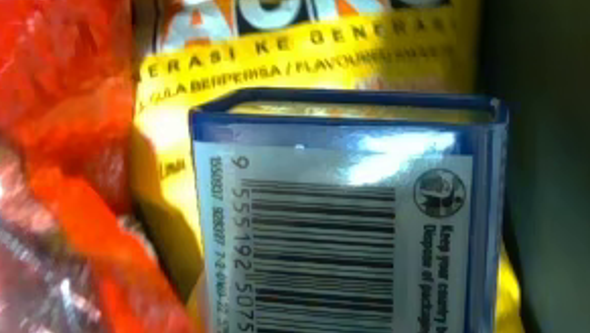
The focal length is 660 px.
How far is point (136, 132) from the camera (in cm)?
16.2
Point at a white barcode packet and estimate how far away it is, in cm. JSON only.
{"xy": [347, 177], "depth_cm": 7.4}
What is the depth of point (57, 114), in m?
0.14
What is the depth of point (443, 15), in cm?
16.1
